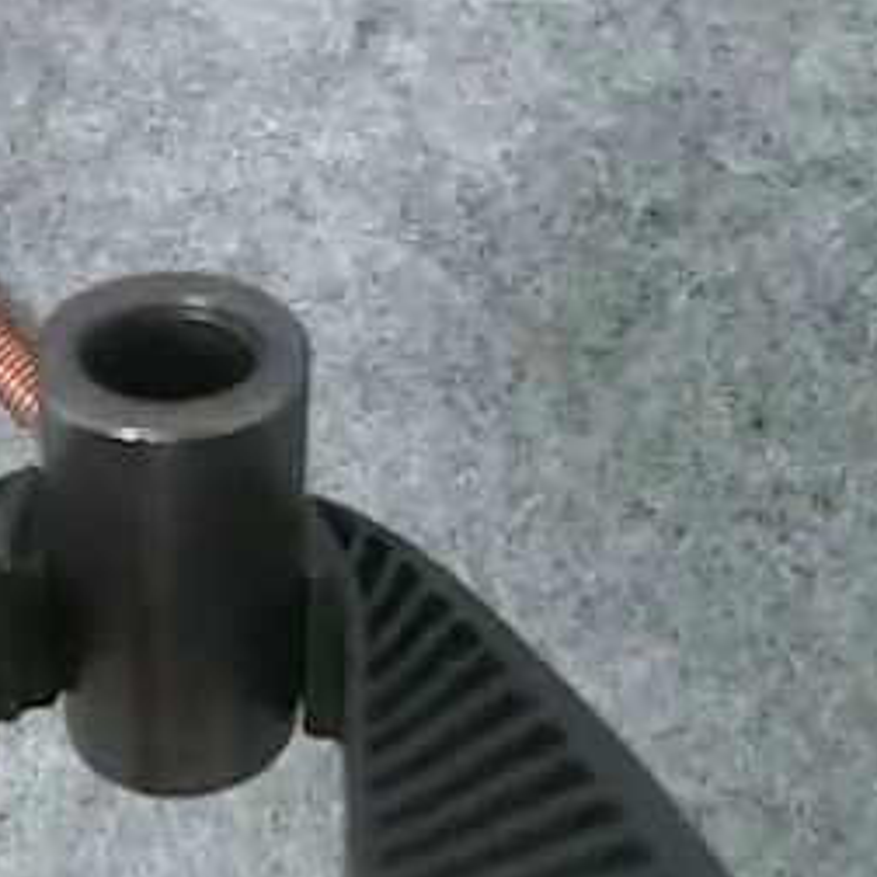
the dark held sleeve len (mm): 41
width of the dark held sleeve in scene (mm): 20
